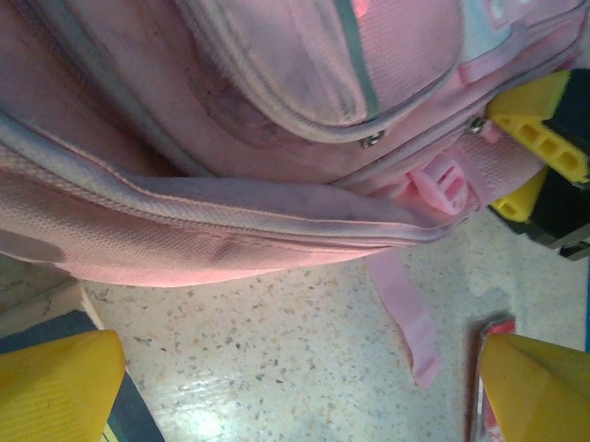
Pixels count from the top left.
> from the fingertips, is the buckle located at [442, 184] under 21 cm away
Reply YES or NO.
YES
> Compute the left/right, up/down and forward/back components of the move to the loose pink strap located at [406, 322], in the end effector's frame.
6.9 cm to the right, then 9.3 cm down, then 11.2 cm forward
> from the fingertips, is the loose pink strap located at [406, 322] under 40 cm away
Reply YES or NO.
YES
